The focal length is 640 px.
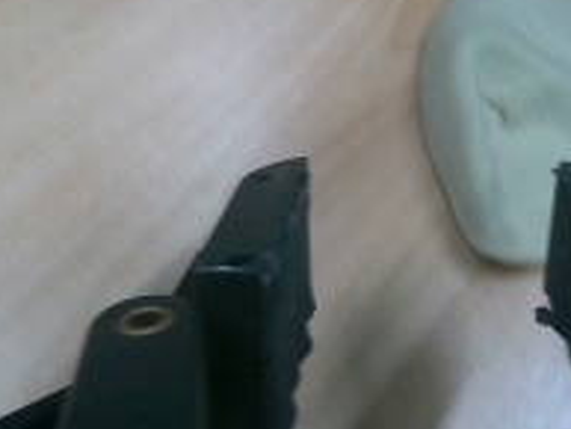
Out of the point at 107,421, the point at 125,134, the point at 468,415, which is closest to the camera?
the point at 107,421

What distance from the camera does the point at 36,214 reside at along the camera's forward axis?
0.426 ft

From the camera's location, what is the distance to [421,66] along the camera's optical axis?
6.02 inches

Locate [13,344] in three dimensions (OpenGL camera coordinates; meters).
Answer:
(-0.046, -0.022, -0.118)

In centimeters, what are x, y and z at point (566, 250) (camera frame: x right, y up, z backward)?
(4.2, -0.5, -9.1)

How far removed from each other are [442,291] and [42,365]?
74mm

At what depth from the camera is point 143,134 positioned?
140mm

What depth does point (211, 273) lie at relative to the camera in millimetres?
74

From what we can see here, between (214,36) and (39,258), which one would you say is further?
(214,36)

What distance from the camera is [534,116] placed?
146 mm

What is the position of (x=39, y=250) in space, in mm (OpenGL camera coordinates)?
(-45, -6, -127)

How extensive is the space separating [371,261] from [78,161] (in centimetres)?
6.3

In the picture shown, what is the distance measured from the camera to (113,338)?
0.070 metres

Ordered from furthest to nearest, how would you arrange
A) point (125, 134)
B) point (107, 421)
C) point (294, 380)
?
point (125, 134), point (294, 380), point (107, 421)

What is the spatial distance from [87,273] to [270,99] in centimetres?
5.5

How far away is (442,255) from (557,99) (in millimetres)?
51

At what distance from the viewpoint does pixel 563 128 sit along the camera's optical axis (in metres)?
0.146

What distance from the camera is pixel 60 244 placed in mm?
127

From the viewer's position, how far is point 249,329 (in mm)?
74

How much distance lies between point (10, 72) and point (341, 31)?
75 millimetres

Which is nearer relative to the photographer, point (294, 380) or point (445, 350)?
point (294, 380)

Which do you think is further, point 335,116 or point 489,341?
point 335,116

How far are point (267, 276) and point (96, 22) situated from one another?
10.4 cm
